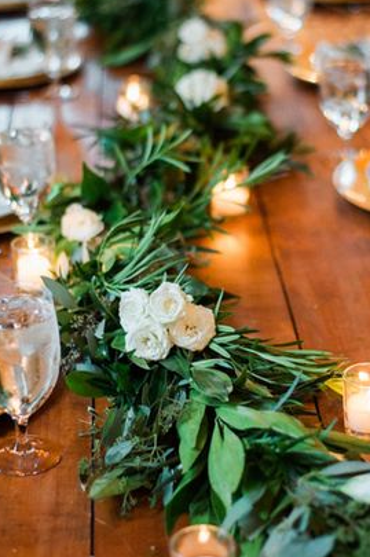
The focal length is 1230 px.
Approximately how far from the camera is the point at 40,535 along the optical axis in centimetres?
113

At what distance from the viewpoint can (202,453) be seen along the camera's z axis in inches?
44.8

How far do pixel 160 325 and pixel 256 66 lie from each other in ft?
4.84

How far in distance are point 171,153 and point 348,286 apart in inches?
12.8

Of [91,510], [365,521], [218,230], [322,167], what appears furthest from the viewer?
[322,167]

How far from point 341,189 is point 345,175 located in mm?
51

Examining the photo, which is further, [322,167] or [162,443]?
[322,167]

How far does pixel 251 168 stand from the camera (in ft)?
6.60

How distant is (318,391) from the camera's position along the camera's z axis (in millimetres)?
1318

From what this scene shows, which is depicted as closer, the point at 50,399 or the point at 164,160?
the point at 50,399

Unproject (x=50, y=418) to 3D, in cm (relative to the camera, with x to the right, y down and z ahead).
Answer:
(-14, 15, 131)

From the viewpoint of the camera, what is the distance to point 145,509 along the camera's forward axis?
45.4 inches

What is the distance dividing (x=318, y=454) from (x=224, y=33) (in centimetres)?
137

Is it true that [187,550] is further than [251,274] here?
No

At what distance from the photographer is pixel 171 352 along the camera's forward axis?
124 cm

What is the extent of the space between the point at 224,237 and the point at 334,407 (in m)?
0.51

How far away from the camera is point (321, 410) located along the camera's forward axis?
4.26ft

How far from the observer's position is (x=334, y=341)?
4.78ft

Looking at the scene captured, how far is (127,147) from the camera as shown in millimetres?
1857

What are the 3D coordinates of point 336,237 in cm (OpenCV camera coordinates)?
(22, -6, 175)

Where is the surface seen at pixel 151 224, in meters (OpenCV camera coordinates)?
(-0.04, -0.06, 1.43)

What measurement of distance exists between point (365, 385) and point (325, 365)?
0.08m

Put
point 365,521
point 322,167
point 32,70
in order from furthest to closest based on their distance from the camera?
point 32,70, point 322,167, point 365,521
